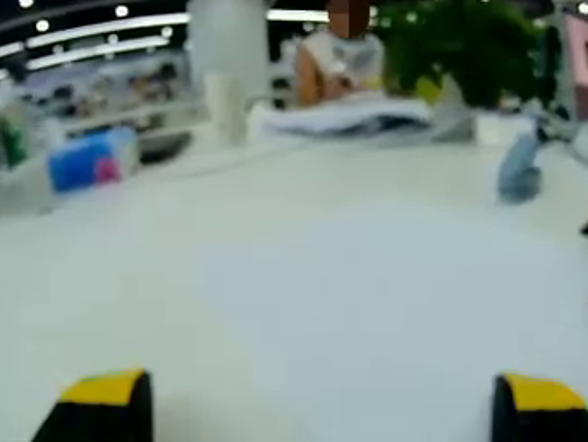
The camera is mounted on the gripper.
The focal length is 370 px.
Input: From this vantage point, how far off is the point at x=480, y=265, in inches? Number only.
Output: 7.7
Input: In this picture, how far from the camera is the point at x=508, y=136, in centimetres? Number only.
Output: 48.1
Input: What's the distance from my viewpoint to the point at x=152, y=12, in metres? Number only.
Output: 4.746
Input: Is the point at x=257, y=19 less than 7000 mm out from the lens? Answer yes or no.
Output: yes
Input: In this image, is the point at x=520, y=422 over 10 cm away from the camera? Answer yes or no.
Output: no
